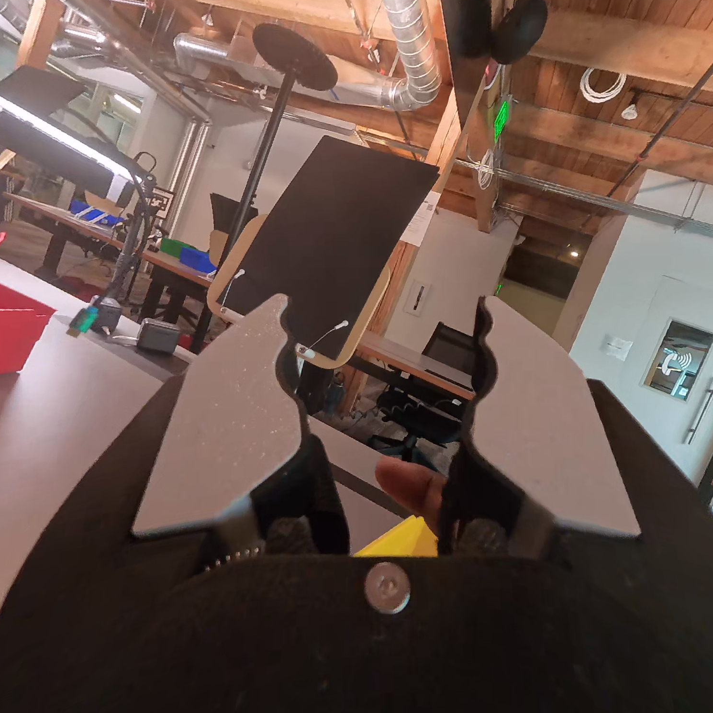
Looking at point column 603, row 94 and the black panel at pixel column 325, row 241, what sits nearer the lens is the black panel at pixel column 325, row 241.
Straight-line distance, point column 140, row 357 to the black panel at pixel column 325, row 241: 44.5 centimetres.
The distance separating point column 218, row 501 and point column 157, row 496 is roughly 1.0 centimetres.
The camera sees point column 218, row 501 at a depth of 6.9 centimetres.
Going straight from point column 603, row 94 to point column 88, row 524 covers 366.4 centimetres.
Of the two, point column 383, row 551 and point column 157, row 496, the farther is point column 383, row 551.
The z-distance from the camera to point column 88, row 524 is 6.7 centimetres.
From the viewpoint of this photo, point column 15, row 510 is 38.8 centimetres away.
